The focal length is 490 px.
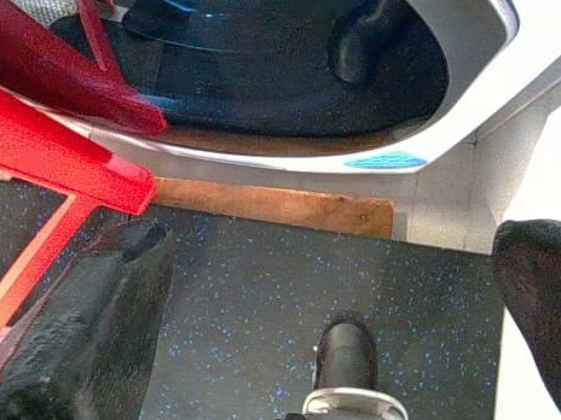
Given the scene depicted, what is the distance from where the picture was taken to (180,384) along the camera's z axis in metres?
0.62

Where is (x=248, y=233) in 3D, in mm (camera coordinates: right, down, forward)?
(-42, 31, 643)

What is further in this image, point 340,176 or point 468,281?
point 340,176

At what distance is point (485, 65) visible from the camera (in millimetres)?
279

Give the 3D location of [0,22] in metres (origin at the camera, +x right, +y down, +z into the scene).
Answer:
(-0.219, -0.148, 0.364)

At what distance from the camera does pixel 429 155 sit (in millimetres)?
586

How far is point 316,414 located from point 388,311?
366 millimetres

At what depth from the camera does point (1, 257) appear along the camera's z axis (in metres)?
0.66

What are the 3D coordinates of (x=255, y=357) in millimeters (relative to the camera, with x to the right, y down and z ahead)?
(-31, 188, 618)

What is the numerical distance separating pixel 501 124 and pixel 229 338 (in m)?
0.48

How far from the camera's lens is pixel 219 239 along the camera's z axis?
64.3cm

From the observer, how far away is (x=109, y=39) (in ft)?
1.96

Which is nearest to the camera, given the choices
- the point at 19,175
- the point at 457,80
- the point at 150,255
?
the point at 150,255

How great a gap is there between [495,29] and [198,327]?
50.4 centimetres

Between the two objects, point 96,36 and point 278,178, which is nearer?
point 96,36

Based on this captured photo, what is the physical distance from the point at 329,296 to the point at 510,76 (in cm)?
36.4

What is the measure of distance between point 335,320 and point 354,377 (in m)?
0.07

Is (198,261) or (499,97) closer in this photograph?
(499,97)

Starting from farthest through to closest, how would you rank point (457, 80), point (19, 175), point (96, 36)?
point (96, 36), point (19, 175), point (457, 80)

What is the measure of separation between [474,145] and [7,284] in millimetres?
705

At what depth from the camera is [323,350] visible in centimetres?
60.4

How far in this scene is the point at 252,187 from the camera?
28.15 inches

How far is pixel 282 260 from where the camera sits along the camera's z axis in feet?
2.08
